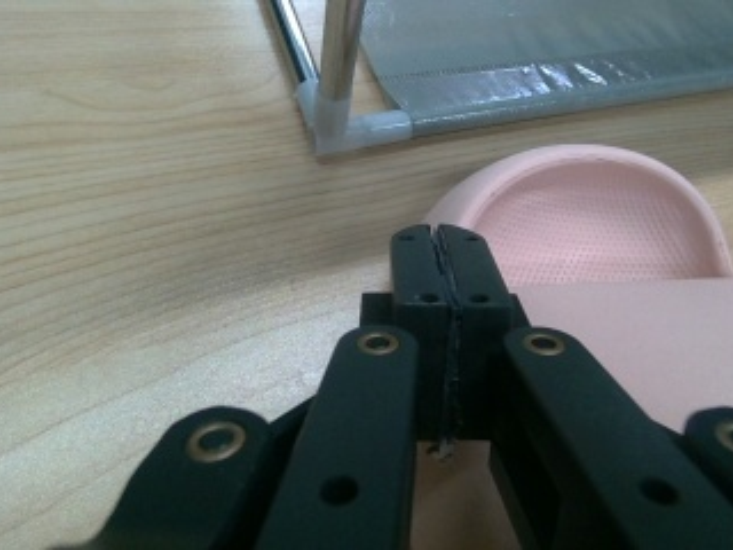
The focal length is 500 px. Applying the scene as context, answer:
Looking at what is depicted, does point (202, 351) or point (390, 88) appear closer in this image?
point (202, 351)

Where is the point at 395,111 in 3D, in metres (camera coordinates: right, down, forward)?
(0.011, -0.059, 0.178)

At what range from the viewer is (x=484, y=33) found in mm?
214

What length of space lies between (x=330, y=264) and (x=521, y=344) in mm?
90

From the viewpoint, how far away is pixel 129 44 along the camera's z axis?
0.183m

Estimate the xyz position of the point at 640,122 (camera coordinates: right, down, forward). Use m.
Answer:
(0.120, -0.067, 0.210)

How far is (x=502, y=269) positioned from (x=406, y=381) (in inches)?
4.02

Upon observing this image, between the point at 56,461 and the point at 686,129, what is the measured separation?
26.0 cm

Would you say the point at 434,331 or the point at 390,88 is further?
the point at 390,88

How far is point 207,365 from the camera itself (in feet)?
0.454

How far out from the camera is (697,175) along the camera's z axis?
20.1cm

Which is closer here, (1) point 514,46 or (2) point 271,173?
(2) point 271,173

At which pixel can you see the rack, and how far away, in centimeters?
[337,69], 14.3 centimeters

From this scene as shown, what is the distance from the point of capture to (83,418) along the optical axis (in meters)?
0.128

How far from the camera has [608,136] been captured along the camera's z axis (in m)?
0.203

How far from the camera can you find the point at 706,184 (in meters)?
0.199

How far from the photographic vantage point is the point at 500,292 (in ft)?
0.276

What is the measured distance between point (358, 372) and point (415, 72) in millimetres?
158
